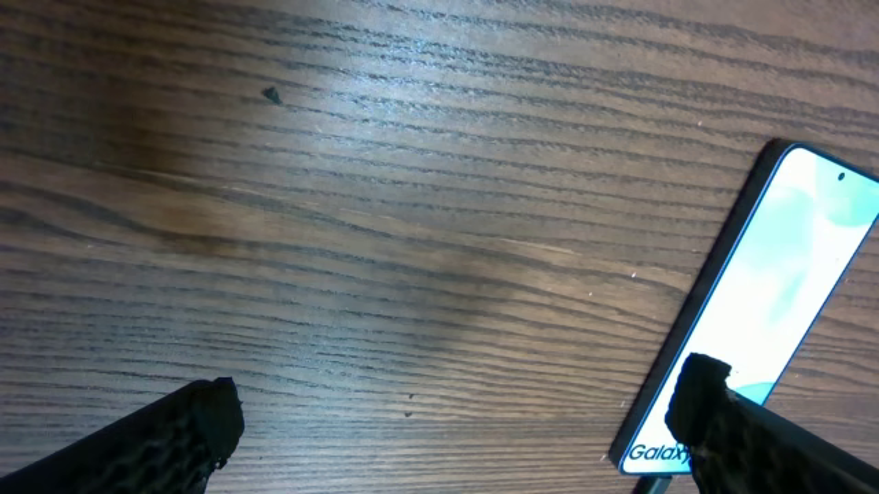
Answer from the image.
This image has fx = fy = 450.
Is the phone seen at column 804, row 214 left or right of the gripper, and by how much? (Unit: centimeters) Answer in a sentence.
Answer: The horizontal offset in the image from the tool tip to the phone seen at column 804, row 214 is 14.6 cm right.
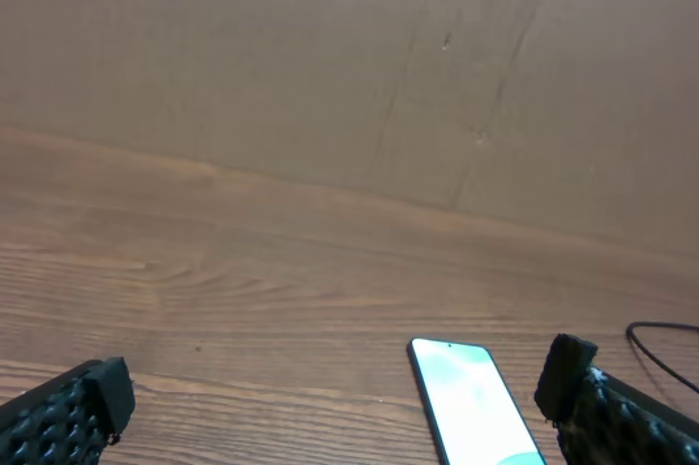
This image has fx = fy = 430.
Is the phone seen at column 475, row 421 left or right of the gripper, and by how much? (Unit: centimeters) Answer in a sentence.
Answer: The horizontal offset in the image from the tool tip to the phone seen at column 475, row 421 is 11.2 cm right.
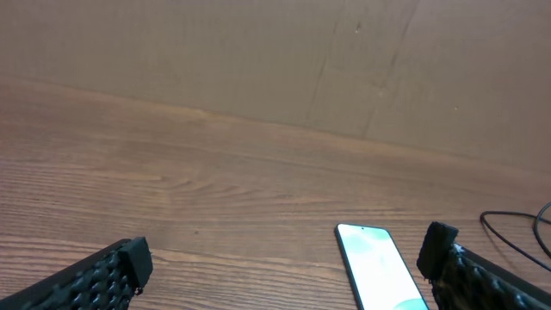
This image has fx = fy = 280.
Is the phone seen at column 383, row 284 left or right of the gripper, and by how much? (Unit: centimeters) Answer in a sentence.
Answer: The horizontal offset in the image from the tool tip to the phone seen at column 383, row 284 is 11.6 cm right.
